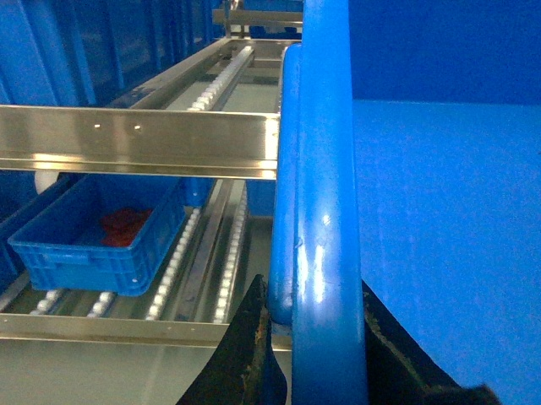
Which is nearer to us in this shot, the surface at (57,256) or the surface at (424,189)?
the surface at (424,189)
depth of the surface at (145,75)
roughly 707 mm
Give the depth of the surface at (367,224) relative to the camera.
roughly 243 mm
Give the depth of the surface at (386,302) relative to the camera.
roughly 237 mm
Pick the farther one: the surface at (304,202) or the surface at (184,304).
the surface at (184,304)
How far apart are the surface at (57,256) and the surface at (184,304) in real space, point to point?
roughly 337 mm
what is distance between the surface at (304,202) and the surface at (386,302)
roughly 182 mm
